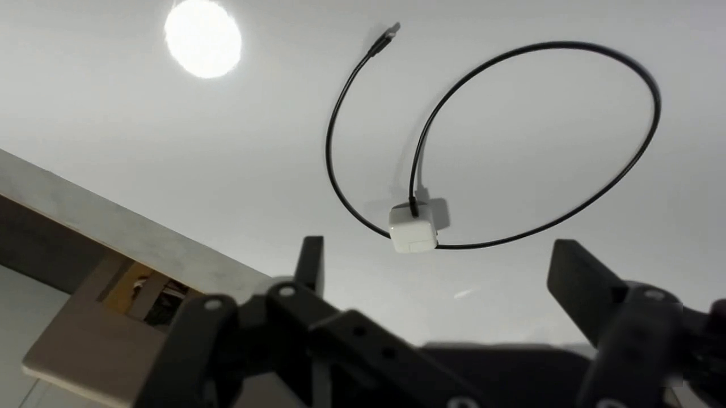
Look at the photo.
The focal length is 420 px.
- farther target (the small connector plug @ (388, 38), pixel (274, 254)): Pixel (274, 254)
- farther item, the white charger block @ (414, 232) vs pixel (205, 333): The white charger block @ (414, 232)
- real distance the small connector plug @ (388, 38) to the white charger block @ (414, 232): 19.2 cm
- pixel (271, 192) compared to pixel (578, 160), nearer: Pixel (578, 160)
- camera-to-pixel (154, 313) distance: 61.8 cm
